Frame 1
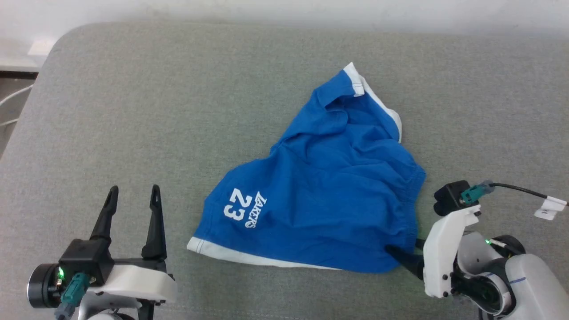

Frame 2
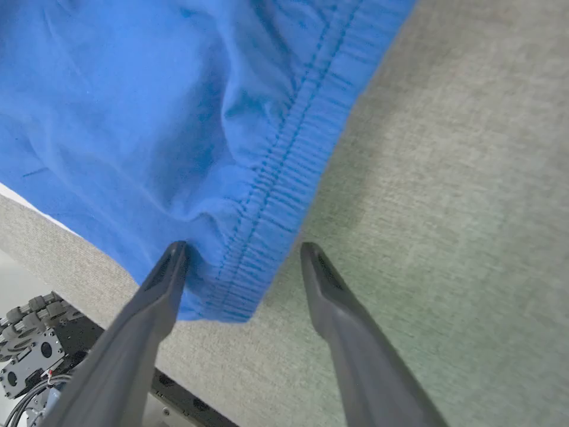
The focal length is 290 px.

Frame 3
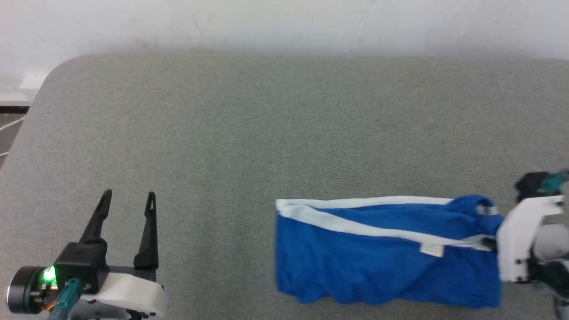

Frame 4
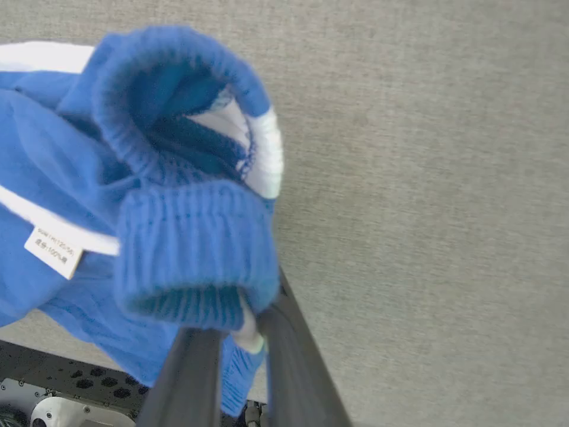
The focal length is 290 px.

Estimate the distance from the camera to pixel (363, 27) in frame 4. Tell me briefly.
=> About 136 millimeters.
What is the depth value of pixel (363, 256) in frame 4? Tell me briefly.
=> Estimated at 148 millimeters.
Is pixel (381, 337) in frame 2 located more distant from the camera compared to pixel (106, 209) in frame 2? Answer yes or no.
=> no
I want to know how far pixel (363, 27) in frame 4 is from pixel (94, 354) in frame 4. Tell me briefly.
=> Somewhere around 226 millimeters.
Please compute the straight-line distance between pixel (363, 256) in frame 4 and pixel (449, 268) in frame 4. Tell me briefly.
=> Best guess: 41 millimeters.
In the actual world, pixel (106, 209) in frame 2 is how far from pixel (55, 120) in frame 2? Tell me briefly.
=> Around 49 millimeters, point to point.
